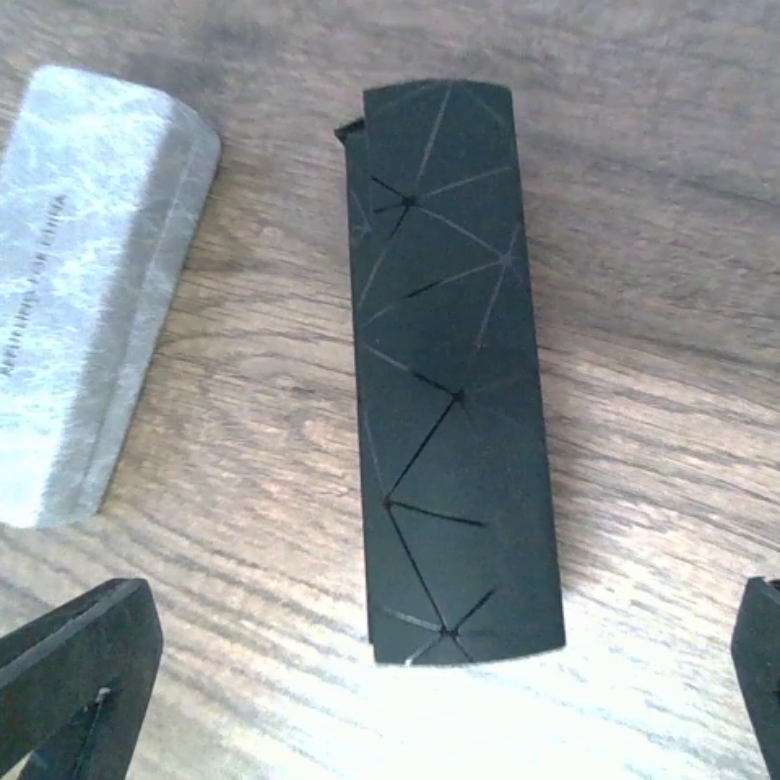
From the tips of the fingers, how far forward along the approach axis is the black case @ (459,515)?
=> approx. 0.066 metres
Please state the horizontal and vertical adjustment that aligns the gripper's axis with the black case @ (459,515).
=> right by 0.004 metres, down by 0.029 metres
